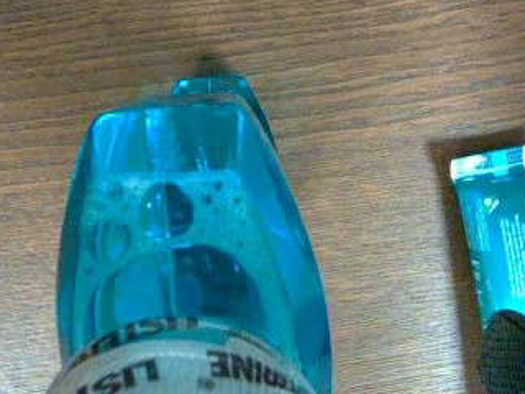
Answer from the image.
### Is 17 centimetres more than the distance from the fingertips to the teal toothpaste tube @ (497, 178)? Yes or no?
yes

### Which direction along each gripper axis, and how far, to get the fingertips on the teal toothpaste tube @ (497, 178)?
right 9.6 centimetres, then down 2.0 centimetres, then forward 9.8 centimetres

